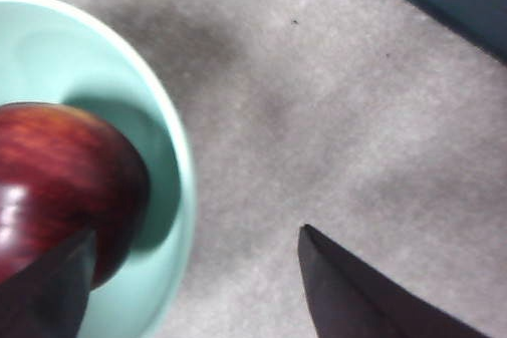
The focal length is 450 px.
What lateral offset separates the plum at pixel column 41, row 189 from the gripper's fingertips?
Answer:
1.7 in left.
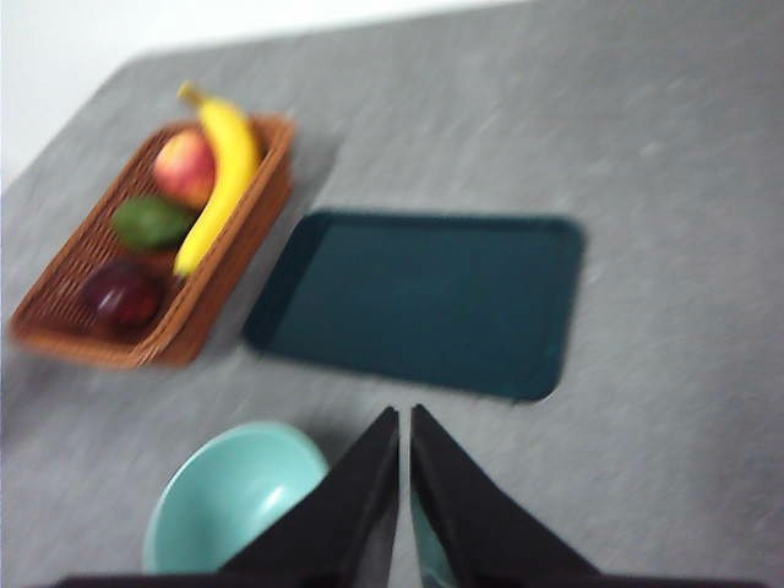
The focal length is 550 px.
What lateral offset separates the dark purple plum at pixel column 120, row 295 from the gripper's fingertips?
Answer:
9.7 in left.
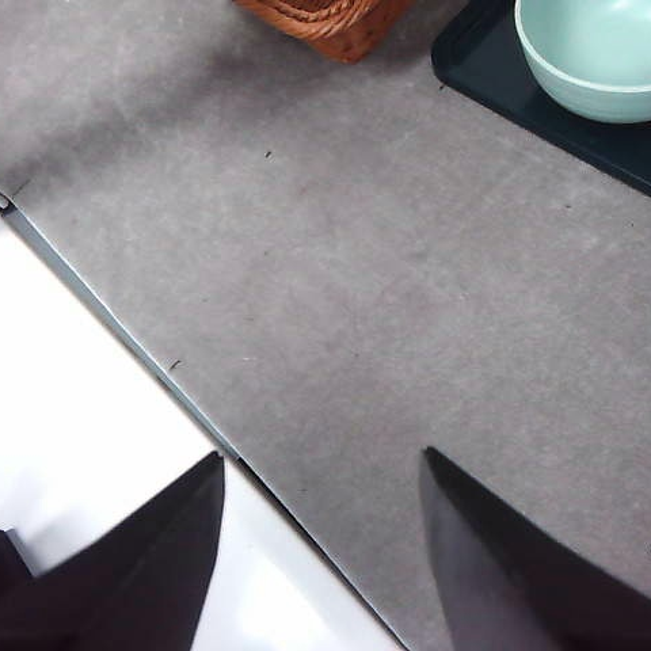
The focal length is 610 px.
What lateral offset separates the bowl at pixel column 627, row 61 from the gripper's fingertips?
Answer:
7.1 in right.
